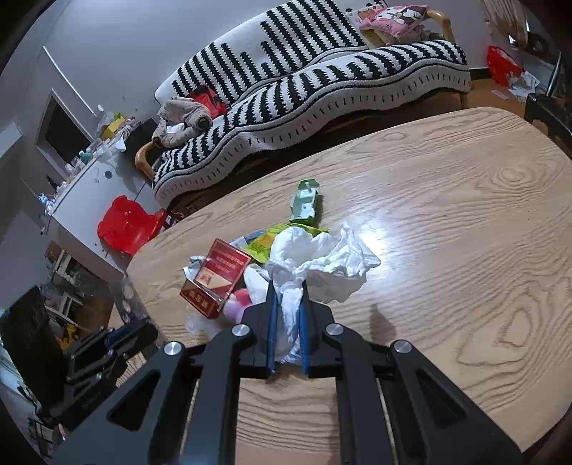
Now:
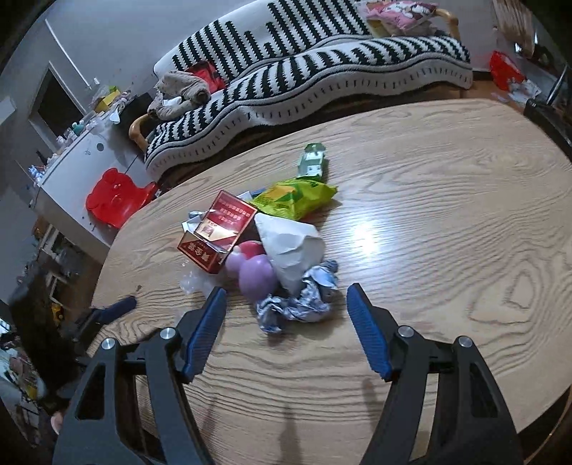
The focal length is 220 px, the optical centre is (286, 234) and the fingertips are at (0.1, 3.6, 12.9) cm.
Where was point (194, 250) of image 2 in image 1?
[194, 297]
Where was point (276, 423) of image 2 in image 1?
[273, 450]
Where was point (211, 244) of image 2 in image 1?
[209, 291]
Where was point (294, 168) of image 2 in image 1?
[288, 207]
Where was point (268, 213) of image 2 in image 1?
[261, 261]
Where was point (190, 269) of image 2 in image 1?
[193, 312]
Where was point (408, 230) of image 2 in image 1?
[400, 272]
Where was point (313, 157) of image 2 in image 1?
[307, 195]
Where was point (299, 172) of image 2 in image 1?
[293, 213]
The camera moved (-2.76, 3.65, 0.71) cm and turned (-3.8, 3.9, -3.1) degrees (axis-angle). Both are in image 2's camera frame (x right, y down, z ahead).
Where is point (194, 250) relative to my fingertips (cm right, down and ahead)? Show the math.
Same point in image 1: (194, 297)
Lens distortion: too large to triangulate
Estimated depth ≈ 23.3 cm
Right of the camera ≈ -10.5 cm
Down from the camera ≈ 1.8 cm
From the fingertips = (right, down, depth) - fingertips = (-10.5, 1.8, 23.3) - (0.1, 3.6, 12.9) = (-10.6, -1.8, 10.4) cm
If I closed now, would that point be between the fingertips? no
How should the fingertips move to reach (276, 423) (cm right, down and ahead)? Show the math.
Same point in image 1: (273, 450)
Lens distortion: too large to triangulate
Estimated depth ≈ 15.0 cm
Right of the camera ≈ -1.0 cm
Down from the camera ≈ 17.8 cm
From the fingertips = (right, down, depth) - fingertips = (-1.0, 17.8, 15.0) - (0.1, 3.6, 12.9) = (-1.1, 14.2, 2.1) cm
If I closed now, would that point be between the fingertips? no
